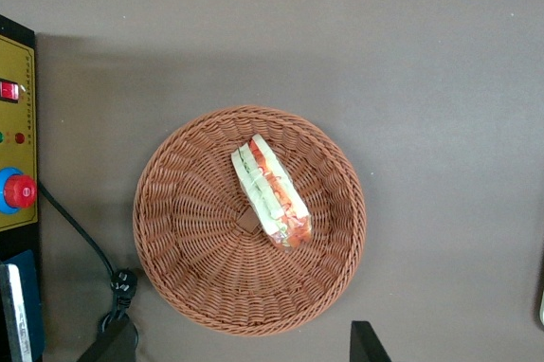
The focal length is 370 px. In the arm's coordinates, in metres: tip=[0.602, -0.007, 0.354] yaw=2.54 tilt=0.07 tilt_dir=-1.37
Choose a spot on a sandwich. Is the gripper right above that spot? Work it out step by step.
Sandwich: pixel (272, 193)
Going straight down, the gripper lands at: (270, 234)
Error right in the image ≈ 0.001 m
Error up in the image ≈ 0.041 m
Image right, in the arm's axes = (cos(yaw), sin(yaw)) = (cos(2.54), sin(2.54)) = (-0.824, 0.566)
Image up, in the arm's axes = (-sin(yaw), cos(yaw)) = (-0.566, -0.824)
Move = error right × image right + error up × image up = 0.001 × (-0.824, 0.566) + 0.041 × (-0.566, -0.824) = (-0.024, -0.033) m
New position = tip + move = (0.602, -0.007) + (-0.024, -0.033) = (0.578, -0.040) m
Length of the move = √((-0.024)² + (-0.033)²) = 0.041 m
Lined up (within 0.02 m)? 0.041 ≥ 0.02, so no
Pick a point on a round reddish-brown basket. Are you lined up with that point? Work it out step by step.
Round reddish-brown basket: pixel (184, 261)
Going straight down, the gripper lands at: (270, 234)
Error right in the image ≈ -0.127 m
Error up in the image ≈ -0.061 m
Image right, in the arm's axes = (cos(yaw), sin(yaw)) = (cos(2.54), sin(2.54)) = (-0.824, 0.566)
Image up, in the arm's axes = (-sin(yaw), cos(yaw)) = (-0.566, -0.824)
Move = error right × image right + error up × image up = -0.127 × (-0.824, 0.566) + (-0.061) × (-0.566, -0.824) = (0.139, -0.022) m
New position = tip + move = (0.602, -0.007) + (0.139, -0.022) = (0.741, -0.029) m
Length of the move = √(0.139² + (-0.022)²) = 0.141 m
Lined up (within 0.02 m)? 0.141 ≥ 0.02, so no
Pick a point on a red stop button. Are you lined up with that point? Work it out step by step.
Red stop button: pixel (21, 191)
Going straight down, the gripper lands at: (270, 234)
Error right in the image ≈ -0.307 m
Error up in the image ≈ 0.043 m
Image right, in the arm's axes = (cos(yaw), sin(yaw)) = (cos(2.54), sin(2.54)) = (-0.824, 0.566)
Image up, in the arm's axes = (-sin(yaw), cos(yaw)) = (-0.566, -0.824)
Move = error right × image right + error up × image up = -0.307 × (-0.824, 0.566) + 0.043 × (-0.566, -0.824) = (0.229, -0.209) m
New position = tip + move = (0.602, -0.007) + (0.229, -0.209) = (0.831, -0.216) m
Length of the move = √(0.229² + (-0.209)²) = 0.310 m
Lined up (within 0.02 m)? 0.310 ≥ 0.02, so no
